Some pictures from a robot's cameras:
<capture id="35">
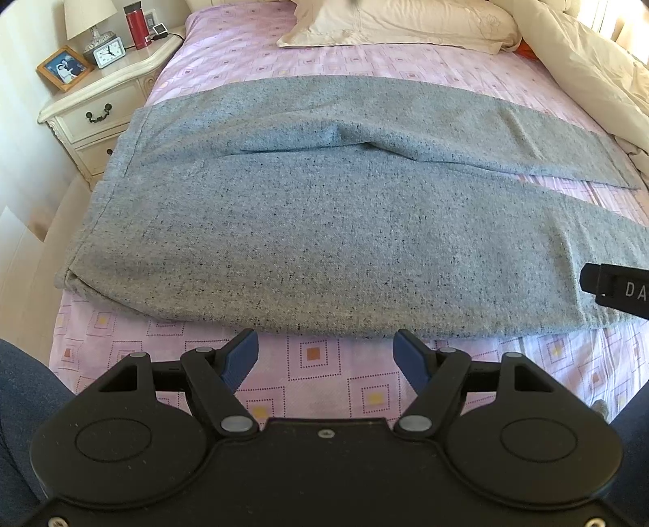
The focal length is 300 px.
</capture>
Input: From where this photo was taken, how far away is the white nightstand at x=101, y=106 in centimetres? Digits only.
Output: 62.9
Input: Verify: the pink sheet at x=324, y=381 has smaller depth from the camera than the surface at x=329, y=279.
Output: yes
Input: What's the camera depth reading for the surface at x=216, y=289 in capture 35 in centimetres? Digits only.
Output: 22.7
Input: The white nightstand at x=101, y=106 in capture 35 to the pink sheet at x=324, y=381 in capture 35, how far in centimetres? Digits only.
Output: 98.6
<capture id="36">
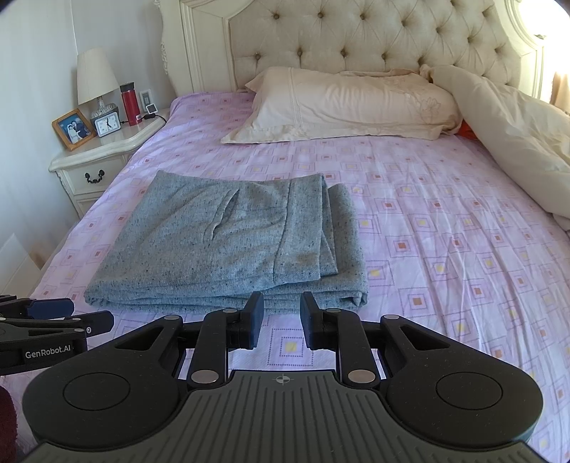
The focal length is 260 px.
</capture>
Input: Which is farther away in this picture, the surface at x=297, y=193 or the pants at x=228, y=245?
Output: surface at x=297, y=193
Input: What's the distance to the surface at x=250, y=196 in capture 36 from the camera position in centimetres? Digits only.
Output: 33.3
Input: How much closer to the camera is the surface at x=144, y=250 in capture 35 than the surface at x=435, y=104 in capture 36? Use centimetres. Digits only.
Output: 33.7
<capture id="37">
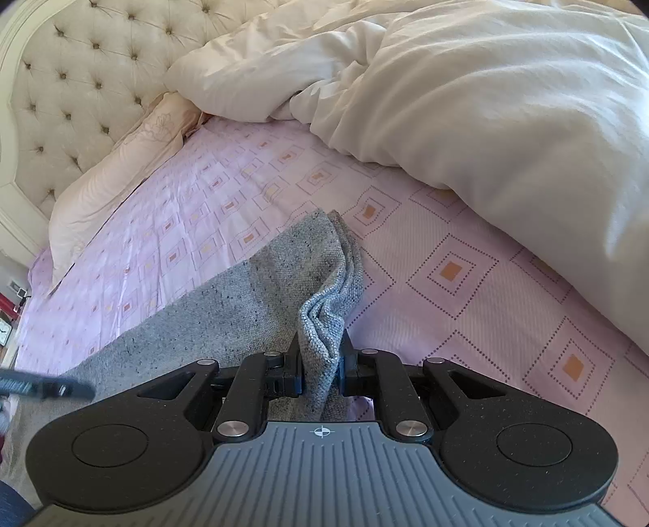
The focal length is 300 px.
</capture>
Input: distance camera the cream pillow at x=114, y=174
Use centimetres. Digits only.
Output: 62.2
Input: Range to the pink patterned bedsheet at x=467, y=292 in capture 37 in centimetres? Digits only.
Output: 13.9
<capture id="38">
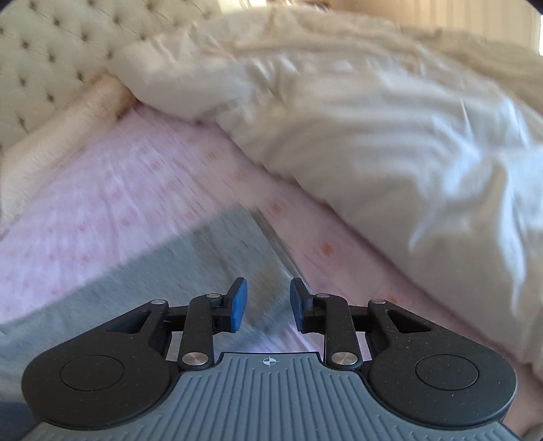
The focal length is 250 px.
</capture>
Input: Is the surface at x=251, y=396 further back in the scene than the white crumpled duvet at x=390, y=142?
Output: no
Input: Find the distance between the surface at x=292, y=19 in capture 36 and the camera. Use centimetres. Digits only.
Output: 70.3
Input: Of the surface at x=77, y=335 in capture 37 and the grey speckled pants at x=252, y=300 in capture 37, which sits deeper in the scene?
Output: surface at x=77, y=335 in capture 37
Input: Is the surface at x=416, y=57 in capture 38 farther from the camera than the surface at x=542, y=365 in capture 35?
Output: yes
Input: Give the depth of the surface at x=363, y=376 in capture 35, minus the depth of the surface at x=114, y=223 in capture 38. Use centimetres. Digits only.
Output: -12.3
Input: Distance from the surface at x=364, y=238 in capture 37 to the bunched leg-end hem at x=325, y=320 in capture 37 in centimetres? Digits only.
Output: 8.0
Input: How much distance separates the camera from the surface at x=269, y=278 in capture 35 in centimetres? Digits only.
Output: 23.4
